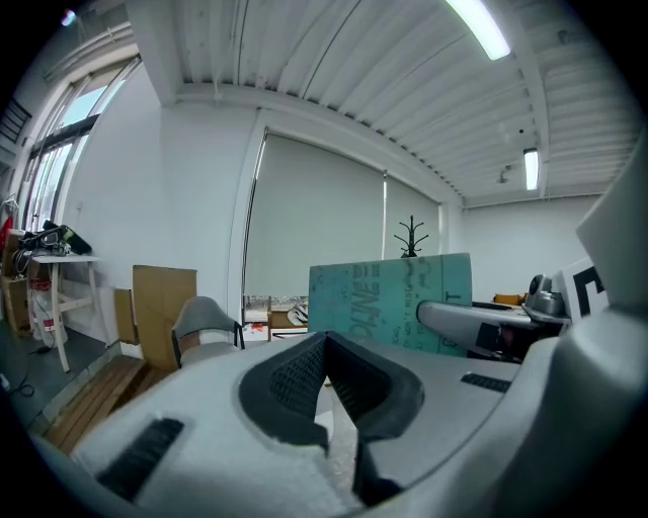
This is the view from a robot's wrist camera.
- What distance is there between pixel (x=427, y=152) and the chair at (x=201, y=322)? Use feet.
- 11.6 ft
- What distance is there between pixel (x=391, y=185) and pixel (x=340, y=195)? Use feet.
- 3.3 ft
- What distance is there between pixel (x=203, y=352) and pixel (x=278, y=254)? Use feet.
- 3.5 ft
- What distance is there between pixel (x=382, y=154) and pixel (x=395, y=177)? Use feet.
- 1.6 ft
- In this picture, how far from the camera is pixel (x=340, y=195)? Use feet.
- 5.8 ft
